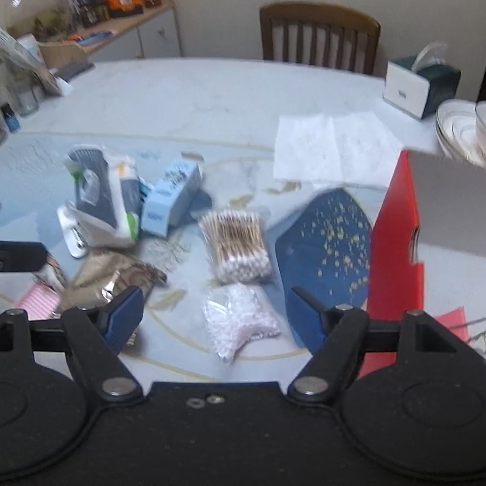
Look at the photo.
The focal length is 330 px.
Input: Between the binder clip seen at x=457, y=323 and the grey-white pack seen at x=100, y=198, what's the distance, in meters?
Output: 0.328 meters
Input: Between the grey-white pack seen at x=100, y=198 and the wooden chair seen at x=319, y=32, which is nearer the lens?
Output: the grey-white pack
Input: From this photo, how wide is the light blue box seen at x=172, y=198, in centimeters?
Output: 4.4 centimeters
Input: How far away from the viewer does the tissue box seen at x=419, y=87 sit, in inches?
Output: 14.5 inches
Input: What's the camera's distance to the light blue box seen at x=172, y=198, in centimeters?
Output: 31.1 centimeters
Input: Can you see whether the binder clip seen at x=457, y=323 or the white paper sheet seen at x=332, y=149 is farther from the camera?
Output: the white paper sheet
